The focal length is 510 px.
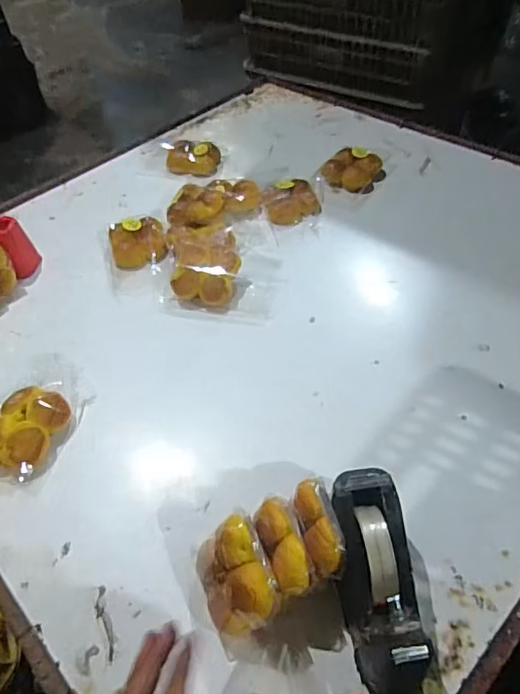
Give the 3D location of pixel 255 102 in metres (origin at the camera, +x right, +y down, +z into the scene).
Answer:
(-0.013, -0.664, 1.380)

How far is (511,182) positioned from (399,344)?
0.497 meters

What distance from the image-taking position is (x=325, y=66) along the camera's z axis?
1.360 m

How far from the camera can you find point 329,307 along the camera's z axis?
858mm

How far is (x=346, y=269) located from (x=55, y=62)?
2068 mm

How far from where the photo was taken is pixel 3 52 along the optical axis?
1.683 m

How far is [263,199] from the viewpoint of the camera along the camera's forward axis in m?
1.050

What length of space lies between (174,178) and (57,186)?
0.883 ft

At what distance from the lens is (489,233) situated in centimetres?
95.2

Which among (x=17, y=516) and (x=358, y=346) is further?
(x=358, y=346)

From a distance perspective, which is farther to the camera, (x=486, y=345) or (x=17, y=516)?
(x=486, y=345)

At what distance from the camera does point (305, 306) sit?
864mm

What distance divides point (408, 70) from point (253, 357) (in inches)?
34.86

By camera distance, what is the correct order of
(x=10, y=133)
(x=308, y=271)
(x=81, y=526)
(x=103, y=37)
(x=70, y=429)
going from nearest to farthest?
1. (x=81, y=526)
2. (x=70, y=429)
3. (x=308, y=271)
4. (x=10, y=133)
5. (x=103, y=37)

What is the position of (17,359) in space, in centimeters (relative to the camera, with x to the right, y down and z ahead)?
(-40.3, 2.1, 84.3)

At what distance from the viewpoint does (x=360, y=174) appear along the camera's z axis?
105.8cm

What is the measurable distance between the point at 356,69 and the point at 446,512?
3.761ft

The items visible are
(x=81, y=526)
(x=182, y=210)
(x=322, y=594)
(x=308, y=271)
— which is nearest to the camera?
(x=322, y=594)

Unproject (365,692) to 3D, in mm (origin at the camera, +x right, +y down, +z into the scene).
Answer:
(109, 360, 528)

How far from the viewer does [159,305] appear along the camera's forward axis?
34.60 inches

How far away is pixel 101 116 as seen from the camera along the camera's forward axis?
2.078 m

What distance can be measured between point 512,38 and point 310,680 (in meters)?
2.314

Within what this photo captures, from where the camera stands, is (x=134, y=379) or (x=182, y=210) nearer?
(x=134, y=379)
